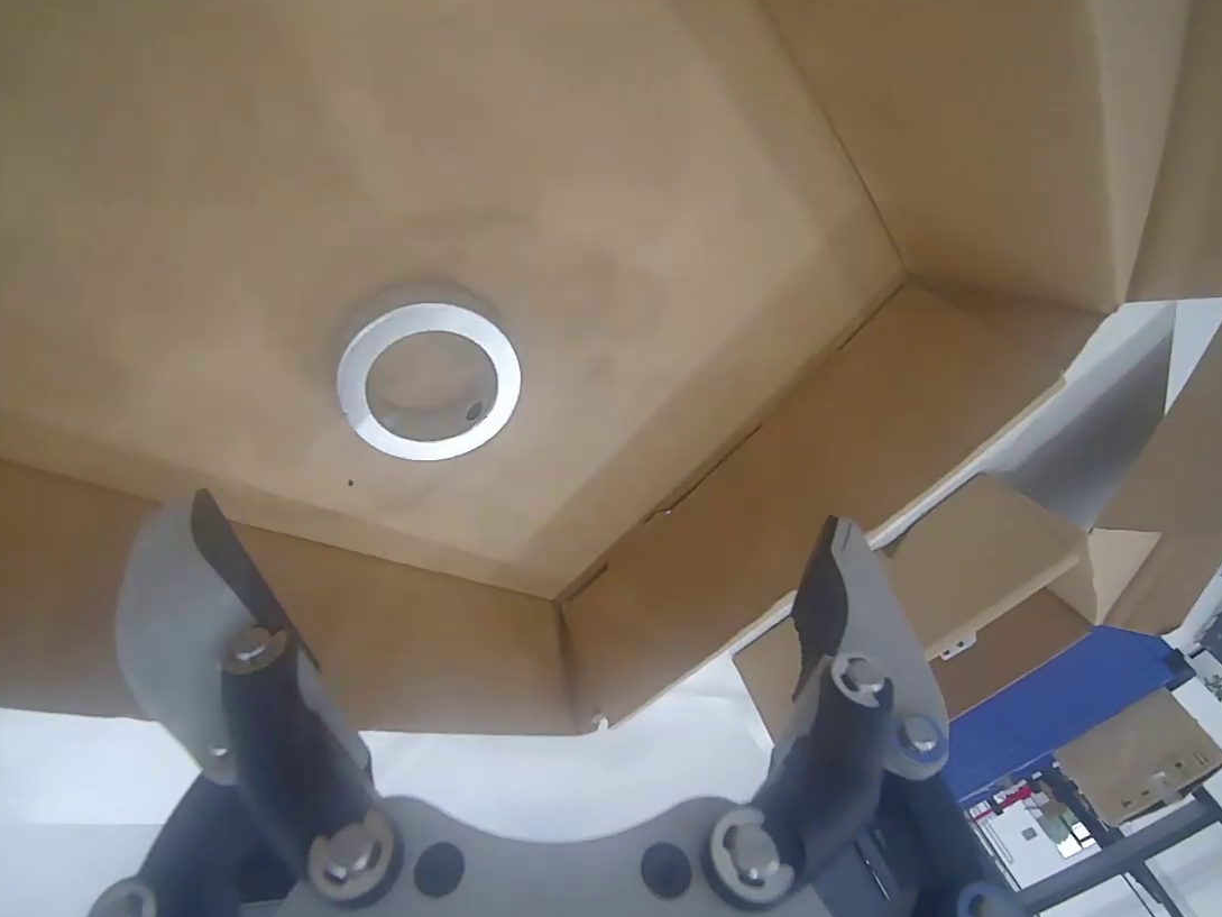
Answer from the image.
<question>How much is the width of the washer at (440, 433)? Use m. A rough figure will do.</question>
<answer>Just about 0.05 m.</answer>
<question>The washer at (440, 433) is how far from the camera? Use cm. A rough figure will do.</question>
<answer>Maybe 16 cm.</answer>
